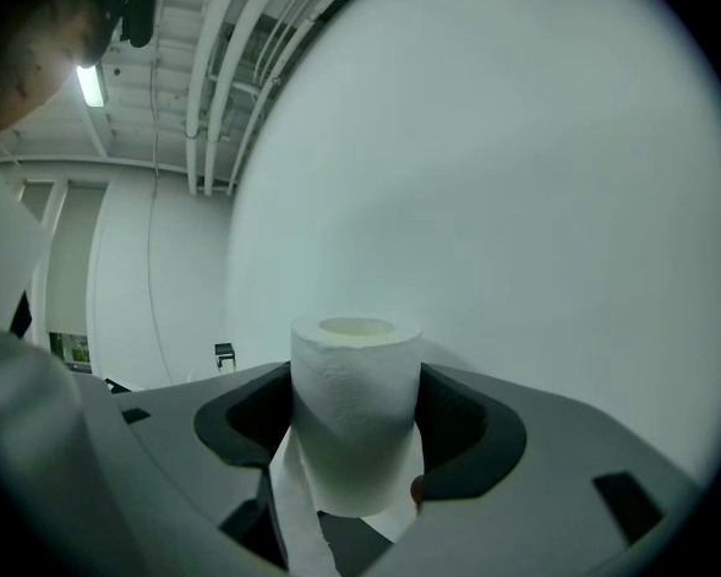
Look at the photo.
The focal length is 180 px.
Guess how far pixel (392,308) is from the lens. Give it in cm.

12.8 centimetres.

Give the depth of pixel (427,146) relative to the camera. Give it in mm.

104 millimetres.

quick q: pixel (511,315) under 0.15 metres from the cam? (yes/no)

Yes.

